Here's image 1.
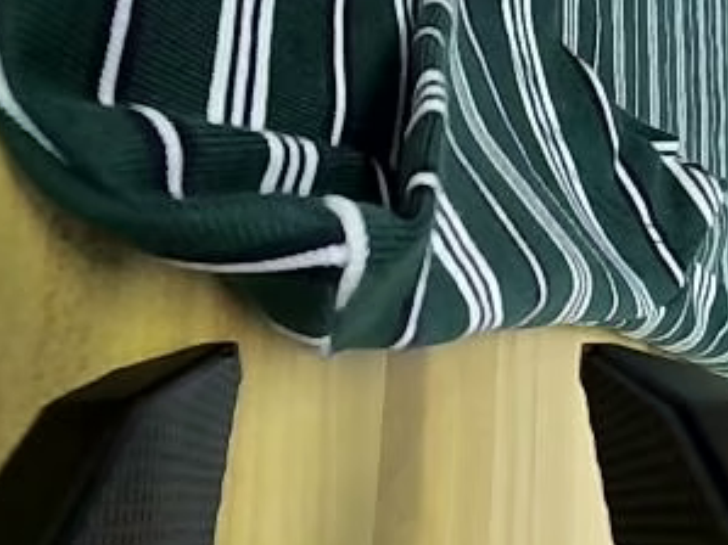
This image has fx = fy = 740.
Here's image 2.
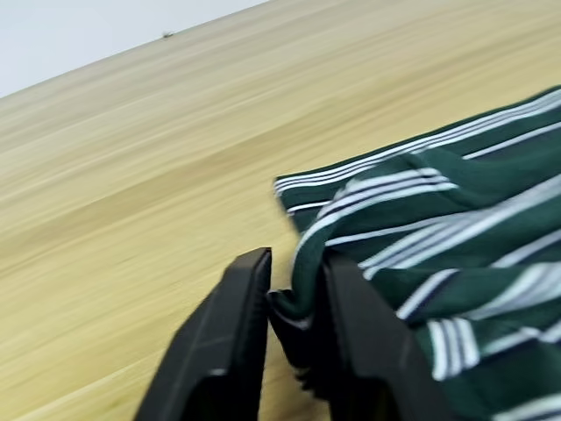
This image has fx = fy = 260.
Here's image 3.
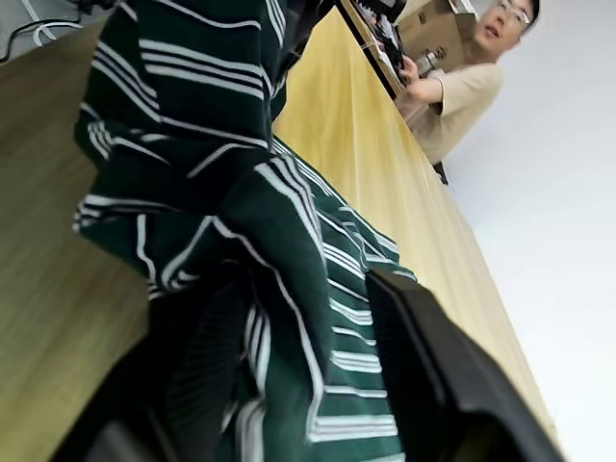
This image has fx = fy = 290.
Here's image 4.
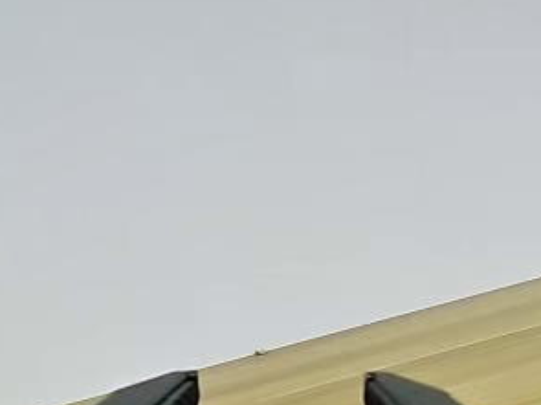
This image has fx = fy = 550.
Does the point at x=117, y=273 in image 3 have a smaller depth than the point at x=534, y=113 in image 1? yes
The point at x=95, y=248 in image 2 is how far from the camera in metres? 0.165 m
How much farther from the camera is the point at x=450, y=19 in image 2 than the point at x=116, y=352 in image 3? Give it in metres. 0.190 m
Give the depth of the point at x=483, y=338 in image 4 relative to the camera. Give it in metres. 0.633 m
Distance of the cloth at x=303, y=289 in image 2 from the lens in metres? 0.084 m
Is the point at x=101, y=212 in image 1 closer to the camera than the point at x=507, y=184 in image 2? yes
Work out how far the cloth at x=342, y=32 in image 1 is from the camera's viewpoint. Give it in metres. 0.130 m
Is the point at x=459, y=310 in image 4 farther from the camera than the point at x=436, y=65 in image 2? yes
